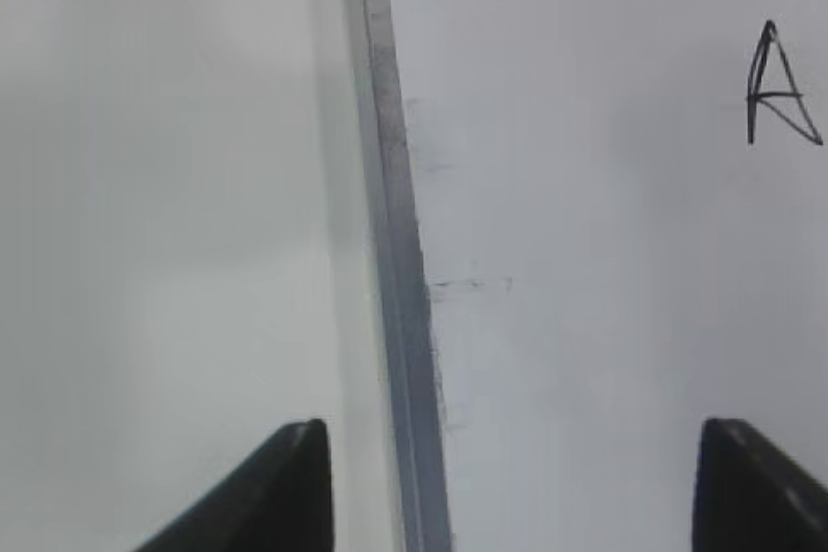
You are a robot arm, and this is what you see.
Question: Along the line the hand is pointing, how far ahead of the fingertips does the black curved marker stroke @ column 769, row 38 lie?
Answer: 30.2 cm

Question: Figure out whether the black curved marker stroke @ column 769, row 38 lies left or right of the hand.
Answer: Right

